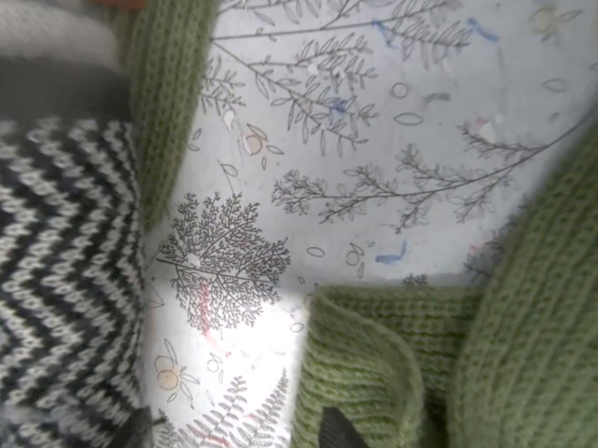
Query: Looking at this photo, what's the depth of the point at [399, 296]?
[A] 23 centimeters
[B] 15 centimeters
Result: B
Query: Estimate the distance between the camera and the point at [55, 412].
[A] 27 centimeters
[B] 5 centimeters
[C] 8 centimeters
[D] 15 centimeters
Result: C
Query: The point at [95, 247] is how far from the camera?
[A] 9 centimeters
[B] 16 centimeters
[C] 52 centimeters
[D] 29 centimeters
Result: A
